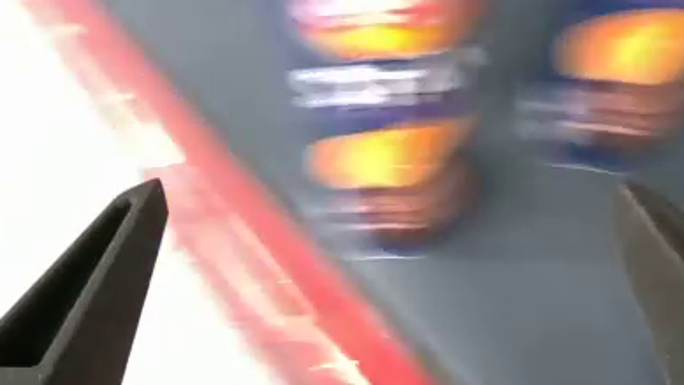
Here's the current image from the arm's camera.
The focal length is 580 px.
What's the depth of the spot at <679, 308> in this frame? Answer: About 9.7 cm
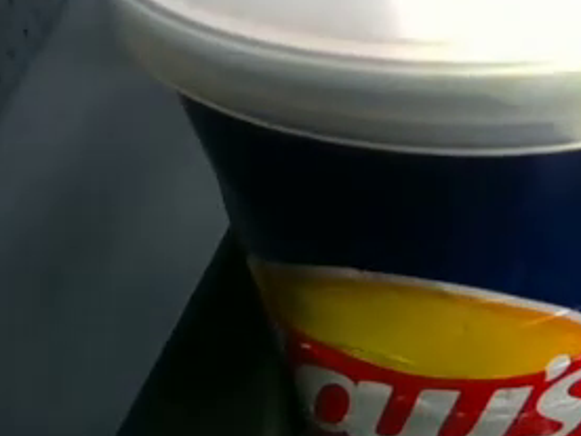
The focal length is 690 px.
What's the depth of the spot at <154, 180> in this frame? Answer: About 38.9 cm
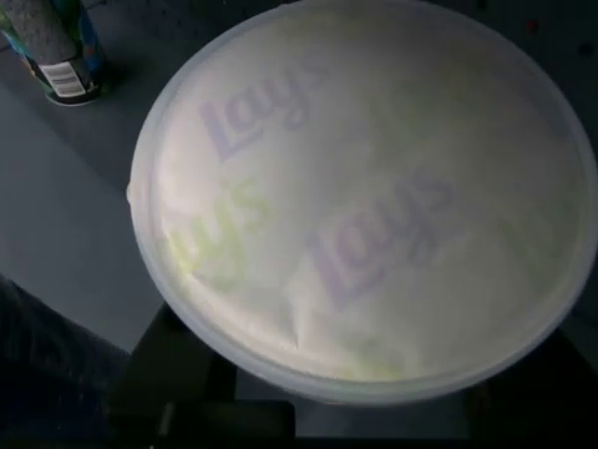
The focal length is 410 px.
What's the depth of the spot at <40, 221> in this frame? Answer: About 31.9 cm
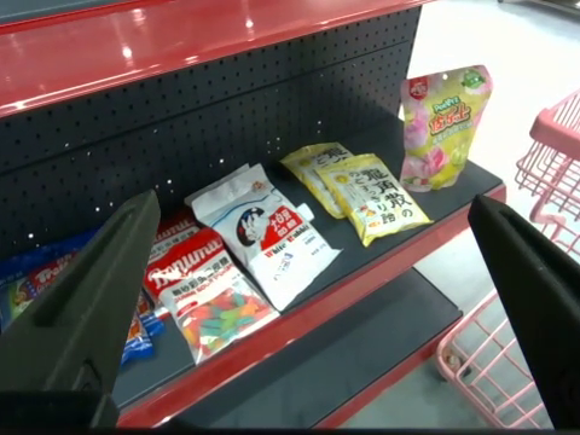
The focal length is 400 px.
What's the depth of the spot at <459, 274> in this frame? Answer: About 109.9 cm
